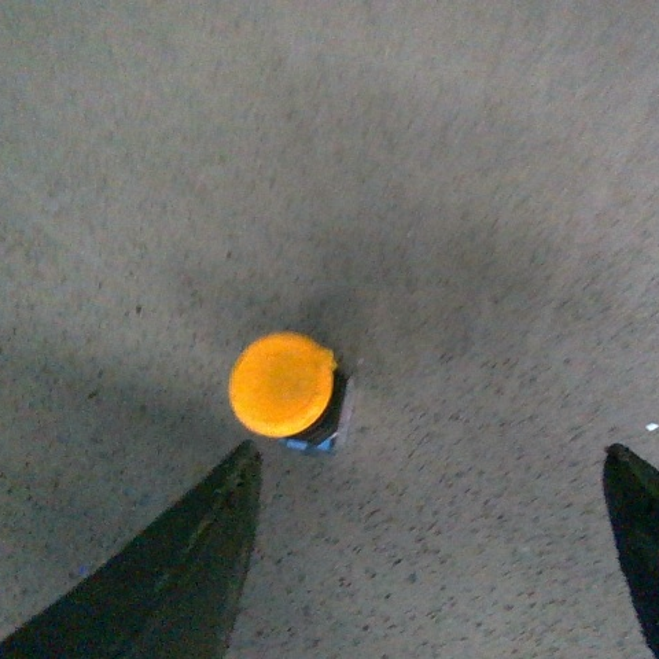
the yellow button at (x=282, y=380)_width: 3.7 centimeters
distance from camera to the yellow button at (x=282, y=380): 18.7 centimeters
